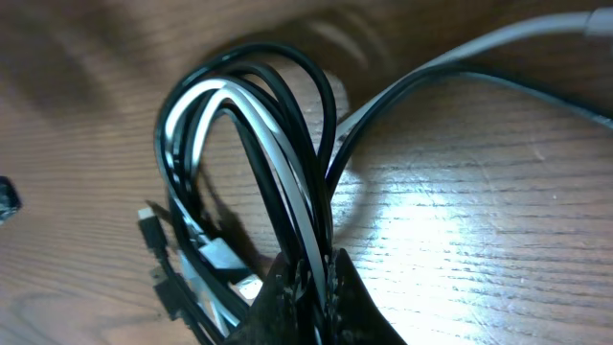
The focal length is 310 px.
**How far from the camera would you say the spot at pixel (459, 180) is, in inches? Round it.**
4

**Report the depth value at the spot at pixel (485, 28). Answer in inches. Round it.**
4

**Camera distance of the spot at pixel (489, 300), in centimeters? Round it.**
12

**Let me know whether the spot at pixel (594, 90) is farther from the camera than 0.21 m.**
No.

